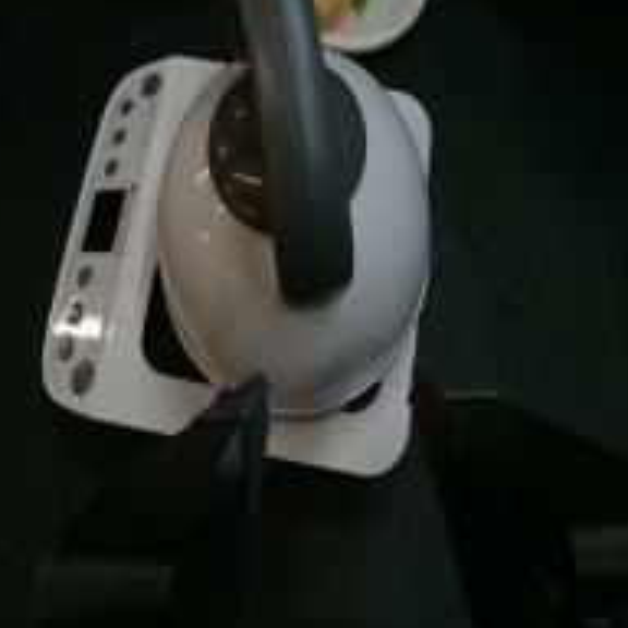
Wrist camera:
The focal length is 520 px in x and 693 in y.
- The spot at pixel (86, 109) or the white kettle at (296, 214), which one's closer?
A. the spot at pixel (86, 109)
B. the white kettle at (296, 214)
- B
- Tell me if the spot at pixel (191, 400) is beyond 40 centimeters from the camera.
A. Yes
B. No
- B
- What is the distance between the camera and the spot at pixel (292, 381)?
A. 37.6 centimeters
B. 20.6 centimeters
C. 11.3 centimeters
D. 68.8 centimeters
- B
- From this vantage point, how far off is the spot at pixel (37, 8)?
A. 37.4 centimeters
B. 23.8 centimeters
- A
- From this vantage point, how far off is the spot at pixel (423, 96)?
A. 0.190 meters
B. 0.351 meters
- B
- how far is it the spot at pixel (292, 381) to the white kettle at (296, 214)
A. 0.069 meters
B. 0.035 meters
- A
